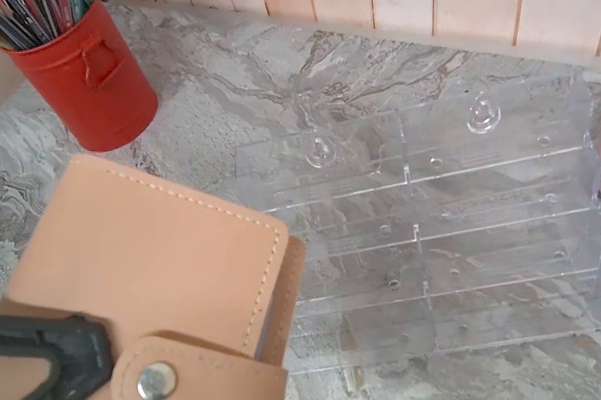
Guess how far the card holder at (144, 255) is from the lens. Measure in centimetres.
13.7 centimetres.
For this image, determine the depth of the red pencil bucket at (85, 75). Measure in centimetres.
42.7 centimetres.
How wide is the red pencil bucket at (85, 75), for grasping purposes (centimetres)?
8.4 centimetres.
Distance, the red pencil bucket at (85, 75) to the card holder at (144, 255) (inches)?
13.8 inches.
